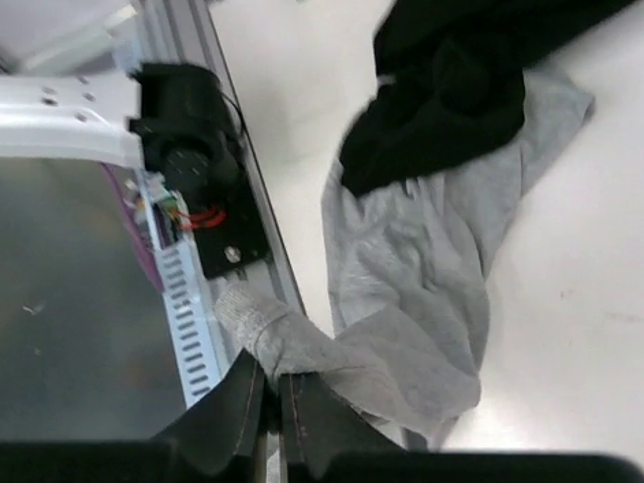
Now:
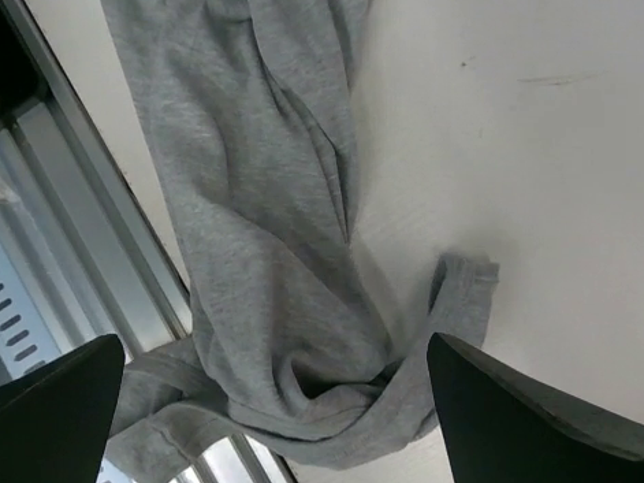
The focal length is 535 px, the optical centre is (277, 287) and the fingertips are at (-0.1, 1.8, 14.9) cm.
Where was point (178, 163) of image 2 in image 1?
[353, 313]
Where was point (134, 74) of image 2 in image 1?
[333, 257]
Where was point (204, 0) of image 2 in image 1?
[388, 222]
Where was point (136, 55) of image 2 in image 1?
[336, 247]
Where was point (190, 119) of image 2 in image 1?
[366, 288]
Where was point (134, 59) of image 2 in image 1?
[335, 249]
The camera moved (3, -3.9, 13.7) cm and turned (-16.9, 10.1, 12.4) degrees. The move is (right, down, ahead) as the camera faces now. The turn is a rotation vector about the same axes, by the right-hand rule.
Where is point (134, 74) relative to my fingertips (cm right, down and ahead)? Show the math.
In image 1: (333, 257)
Lens distortion: small
With the camera's turn undone = (333, 257) rotated by (16.9, -10.1, -12.4) degrees = (213, 90)
Disparity in x = 213 - 134 = 79 px
Pixels from centre = 213 - 277 = -64 px
Depth = (focal length · move right - pixels from centre · move ahead) / disparity = (535 · 3 - (-64) · 13.7) / 79 = (1605 - (-876.8)) / 79 = 2481.8 / 79 = 31.4 cm
Right of the camera = (x - centre x) · depth / focal length = (134 - 277) · 31.4 / 535 = -8.4 cm
Down from the camera = (y - centre y) · depth / focal length = (74 - 287) · 31.4 / 535 = -12.5 cm
From the fingertips = (right, down, depth) - fingertips = (-8.4, -12.5, 31.4) - (-0.1, 1.8, 14.9) = (-8.3, -14.3, 16.5) cm
Is that point where the fingertips would close? no
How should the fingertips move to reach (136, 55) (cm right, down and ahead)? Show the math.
In image 1: (336, 247)
Lens distortion: small
With the camera's turn undone = (336, 247) rotated by (16.9, -10.1, -12.4) degrees = (214, 79)
Disparity in x = 214 - 136 = 78 px
Pixels from centre = 214 - 277 = -63 px
Depth = (focal length · move right - pixels from centre · move ahead) / disparity = (535 · 3 - (-63) · 13.7) / 78 = (1605 - (-863.1)) / 78 = 2468.1 / 78 = 31.6 cm
Right of the camera ≈ -8.4 cm
Down from the camera ≈ -13.8 cm
From the fingertips = (right, down, depth) - fingertips = (-8.4, -13.8, 31.6) - (-0.1, 1.8, 14.9) = (-8.3, -15.6, 16.7) cm
Is that point where the fingertips would close? no
